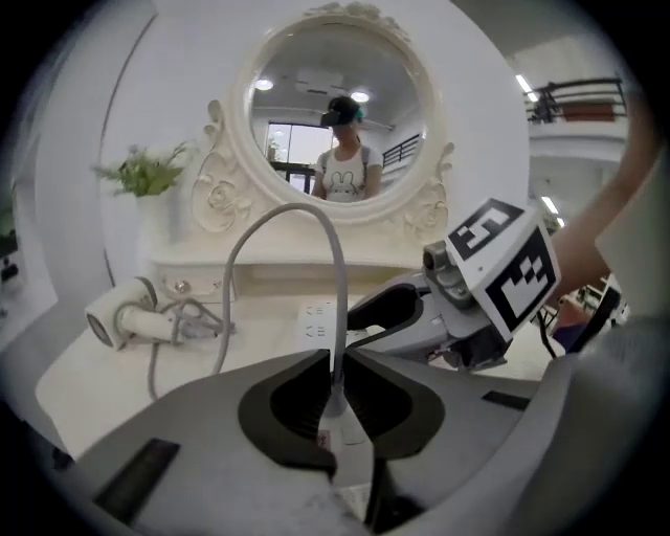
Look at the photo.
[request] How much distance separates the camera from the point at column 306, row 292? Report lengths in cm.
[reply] 33.2 centimeters
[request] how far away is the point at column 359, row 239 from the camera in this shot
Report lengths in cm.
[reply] 37.5 centimeters
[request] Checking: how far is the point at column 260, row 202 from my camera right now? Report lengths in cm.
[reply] 31.1 centimeters
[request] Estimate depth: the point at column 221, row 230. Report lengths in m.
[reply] 0.308 meters
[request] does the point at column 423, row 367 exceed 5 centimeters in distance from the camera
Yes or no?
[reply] yes
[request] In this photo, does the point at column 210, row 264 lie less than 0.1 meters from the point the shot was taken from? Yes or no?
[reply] no
